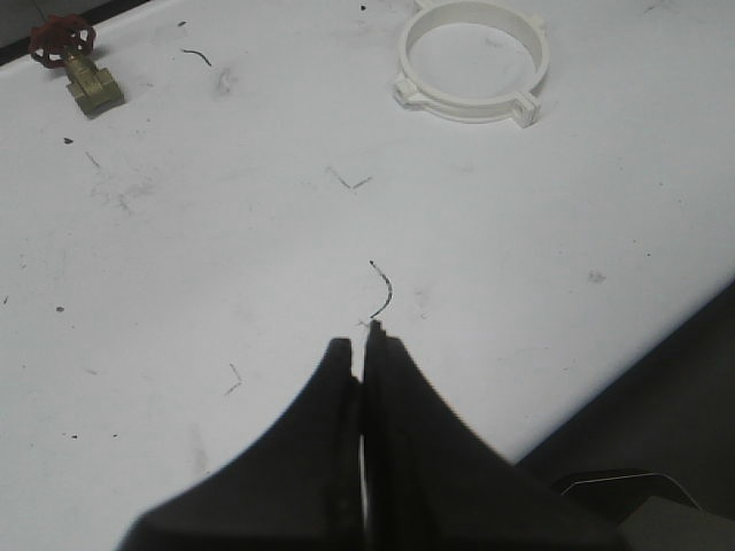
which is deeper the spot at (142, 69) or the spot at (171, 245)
the spot at (142, 69)

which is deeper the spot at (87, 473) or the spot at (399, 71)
the spot at (399, 71)

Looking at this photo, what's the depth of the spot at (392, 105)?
about 45.1cm

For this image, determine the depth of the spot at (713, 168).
about 41.5cm

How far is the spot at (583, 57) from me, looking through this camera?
about 47.1cm

